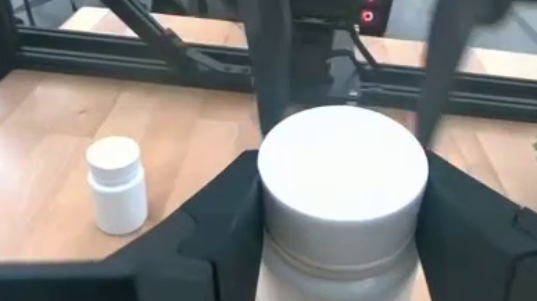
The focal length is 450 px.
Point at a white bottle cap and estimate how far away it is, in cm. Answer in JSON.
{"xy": [343, 162], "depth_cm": 9.4}
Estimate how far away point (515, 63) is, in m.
0.655
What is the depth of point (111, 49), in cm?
54.8
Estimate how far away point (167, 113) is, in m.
0.490
